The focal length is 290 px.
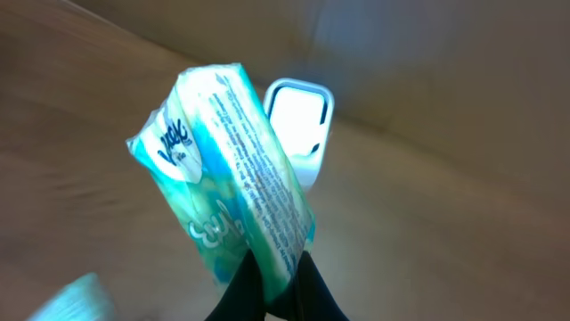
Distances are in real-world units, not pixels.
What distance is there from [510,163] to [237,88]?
1.603 ft

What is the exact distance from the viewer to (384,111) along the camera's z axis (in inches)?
17.34

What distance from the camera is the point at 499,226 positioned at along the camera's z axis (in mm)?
414

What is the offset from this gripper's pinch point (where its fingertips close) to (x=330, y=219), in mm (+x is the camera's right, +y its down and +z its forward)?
(66, 48, 300)

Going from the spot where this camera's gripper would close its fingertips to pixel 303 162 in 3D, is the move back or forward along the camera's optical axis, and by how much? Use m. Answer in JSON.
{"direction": "forward", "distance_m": 0.268}

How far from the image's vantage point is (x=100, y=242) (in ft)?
1.164

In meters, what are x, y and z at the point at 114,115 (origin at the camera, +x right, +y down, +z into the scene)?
(-0.251, -0.065, 0.428)

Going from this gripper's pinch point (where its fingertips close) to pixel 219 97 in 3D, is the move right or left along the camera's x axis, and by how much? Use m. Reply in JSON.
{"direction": "left", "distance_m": 0.018}

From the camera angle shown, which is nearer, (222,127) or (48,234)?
(222,127)

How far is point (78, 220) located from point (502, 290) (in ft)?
1.827

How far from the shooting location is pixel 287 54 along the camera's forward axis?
423 millimetres

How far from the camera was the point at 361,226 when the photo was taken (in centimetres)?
39.5

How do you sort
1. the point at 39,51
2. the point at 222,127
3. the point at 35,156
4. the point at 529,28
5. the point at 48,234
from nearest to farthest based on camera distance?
1. the point at 222,127
2. the point at 529,28
3. the point at 48,234
4. the point at 35,156
5. the point at 39,51

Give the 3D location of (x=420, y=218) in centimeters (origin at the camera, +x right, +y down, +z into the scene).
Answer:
(19.6, 8.5, 40.8)

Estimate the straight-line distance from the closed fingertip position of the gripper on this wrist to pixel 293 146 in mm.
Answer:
274

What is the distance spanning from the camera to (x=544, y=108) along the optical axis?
1.083ft

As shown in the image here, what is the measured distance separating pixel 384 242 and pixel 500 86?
23.3cm

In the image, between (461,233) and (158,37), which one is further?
(158,37)

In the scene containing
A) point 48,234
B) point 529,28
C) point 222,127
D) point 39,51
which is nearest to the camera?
point 222,127

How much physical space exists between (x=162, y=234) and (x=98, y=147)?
0.527ft

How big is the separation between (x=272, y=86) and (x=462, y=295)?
36.4 cm

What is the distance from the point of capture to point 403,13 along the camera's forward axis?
303mm

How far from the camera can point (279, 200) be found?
84 millimetres

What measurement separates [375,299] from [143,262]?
289 millimetres

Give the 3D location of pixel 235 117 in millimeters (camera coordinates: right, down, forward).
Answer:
(-14, -12, 84)

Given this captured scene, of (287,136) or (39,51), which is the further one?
(39,51)

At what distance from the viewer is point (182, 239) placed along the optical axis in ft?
1.200
